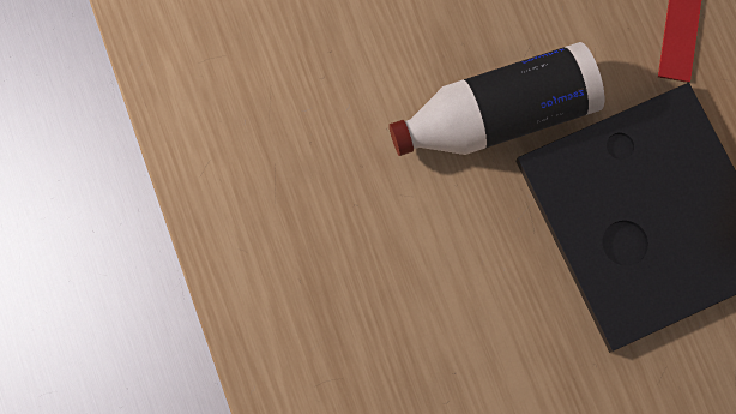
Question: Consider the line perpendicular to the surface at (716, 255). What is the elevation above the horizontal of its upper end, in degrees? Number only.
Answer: 90

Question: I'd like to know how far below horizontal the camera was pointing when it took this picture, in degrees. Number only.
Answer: 78

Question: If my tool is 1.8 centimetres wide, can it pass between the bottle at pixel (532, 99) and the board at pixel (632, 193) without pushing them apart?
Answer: no

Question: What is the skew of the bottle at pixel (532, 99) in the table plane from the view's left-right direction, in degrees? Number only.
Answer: 19

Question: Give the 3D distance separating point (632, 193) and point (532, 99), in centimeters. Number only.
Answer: 12.8

